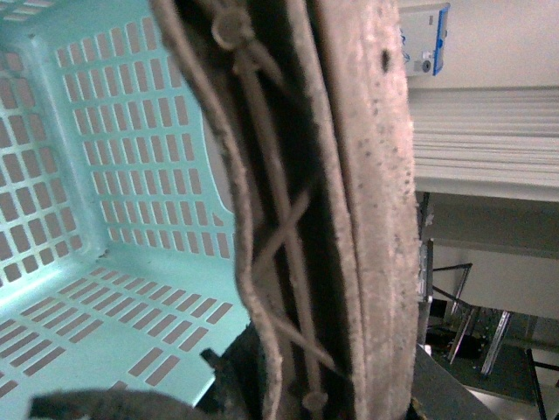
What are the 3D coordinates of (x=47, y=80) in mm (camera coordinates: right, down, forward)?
(-193, -112, 289)

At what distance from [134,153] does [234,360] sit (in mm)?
258

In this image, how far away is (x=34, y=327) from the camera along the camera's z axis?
0.27m

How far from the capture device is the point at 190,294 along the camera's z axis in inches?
11.46

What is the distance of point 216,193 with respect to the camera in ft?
0.92

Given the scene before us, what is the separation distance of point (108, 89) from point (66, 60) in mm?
42

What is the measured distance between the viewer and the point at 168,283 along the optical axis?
0.30m

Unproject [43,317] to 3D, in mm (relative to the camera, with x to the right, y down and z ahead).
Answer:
(-190, 82, 279)

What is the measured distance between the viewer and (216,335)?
24.7 centimetres

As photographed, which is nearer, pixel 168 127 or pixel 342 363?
pixel 342 363

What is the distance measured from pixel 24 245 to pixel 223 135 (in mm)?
304

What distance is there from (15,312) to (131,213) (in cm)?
12.1

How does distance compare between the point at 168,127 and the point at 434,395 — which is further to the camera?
the point at 168,127

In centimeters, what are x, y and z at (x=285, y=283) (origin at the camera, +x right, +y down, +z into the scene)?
(0.1, 1.5, 7.7)

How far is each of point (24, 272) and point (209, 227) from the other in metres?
0.16

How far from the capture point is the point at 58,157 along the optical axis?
30.9 centimetres

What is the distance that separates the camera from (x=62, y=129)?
1.000ft

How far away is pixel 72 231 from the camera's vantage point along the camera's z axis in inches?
13.04

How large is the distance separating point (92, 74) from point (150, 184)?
9.8cm

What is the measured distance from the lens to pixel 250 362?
8.1cm

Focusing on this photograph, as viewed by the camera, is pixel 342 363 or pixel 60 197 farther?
pixel 60 197
